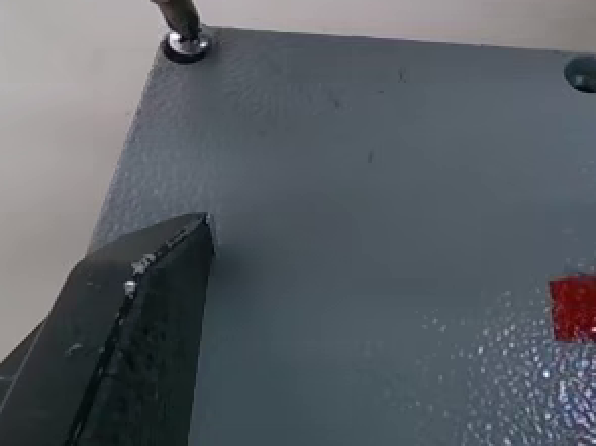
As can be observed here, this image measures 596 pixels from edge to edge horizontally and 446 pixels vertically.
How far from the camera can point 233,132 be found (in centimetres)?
10.8

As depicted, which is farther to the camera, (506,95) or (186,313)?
(506,95)

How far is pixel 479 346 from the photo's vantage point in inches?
3.57

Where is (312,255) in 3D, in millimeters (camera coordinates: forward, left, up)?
(98, -2, -4)

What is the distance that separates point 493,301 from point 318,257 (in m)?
0.022

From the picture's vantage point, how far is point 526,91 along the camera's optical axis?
4.25 inches

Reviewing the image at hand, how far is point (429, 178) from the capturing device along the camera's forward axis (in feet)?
0.335

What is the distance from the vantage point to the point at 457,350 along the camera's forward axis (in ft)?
0.297

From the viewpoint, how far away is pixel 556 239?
0.317 ft

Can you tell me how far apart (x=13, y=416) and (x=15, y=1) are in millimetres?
178

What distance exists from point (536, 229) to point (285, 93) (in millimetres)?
39

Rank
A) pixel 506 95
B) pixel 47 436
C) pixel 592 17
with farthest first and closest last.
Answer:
1. pixel 592 17
2. pixel 506 95
3. pixel 47 436

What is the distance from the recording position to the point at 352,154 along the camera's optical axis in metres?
0.105

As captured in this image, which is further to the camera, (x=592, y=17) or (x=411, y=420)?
(x=592, y=17)

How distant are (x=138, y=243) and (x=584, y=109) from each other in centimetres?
6.2

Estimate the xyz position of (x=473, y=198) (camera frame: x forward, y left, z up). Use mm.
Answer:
(100, -22, 3)

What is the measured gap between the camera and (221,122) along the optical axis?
109 mm

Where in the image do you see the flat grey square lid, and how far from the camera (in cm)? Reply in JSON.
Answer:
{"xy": [384, 301], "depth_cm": 9.5}
